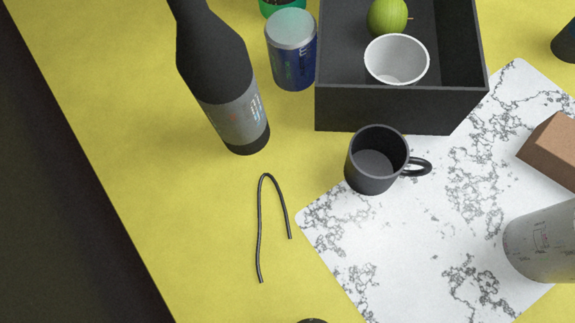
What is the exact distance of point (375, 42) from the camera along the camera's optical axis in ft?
1.48

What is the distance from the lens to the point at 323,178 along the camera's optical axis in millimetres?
470

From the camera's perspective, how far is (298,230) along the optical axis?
44.6 cm

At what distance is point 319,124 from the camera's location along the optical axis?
1.562 ft

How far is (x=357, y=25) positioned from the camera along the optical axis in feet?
1.84

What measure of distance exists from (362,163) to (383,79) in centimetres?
14.9

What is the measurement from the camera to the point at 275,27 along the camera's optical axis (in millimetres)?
439

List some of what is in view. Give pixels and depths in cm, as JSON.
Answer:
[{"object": "can", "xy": [292, 48], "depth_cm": 42.8}, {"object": "cup", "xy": [395, 61], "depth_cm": 48.8}, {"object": "mug", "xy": [379, 159], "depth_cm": 46.8}]

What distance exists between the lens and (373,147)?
46.5 cm

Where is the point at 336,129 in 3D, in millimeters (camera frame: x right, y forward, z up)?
(74, 485, 49)

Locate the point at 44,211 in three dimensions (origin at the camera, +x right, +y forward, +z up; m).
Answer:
(-0.314, 0.414, -0.065)

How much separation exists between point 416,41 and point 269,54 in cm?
20.8

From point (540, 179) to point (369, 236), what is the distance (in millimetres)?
251

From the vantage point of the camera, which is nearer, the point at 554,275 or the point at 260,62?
the point at 554,275

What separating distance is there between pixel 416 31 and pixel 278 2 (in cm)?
23.9

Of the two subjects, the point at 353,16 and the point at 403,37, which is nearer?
the point at 403,37

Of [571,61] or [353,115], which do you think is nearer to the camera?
[353,115]

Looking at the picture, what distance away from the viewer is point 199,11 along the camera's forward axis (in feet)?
0.88
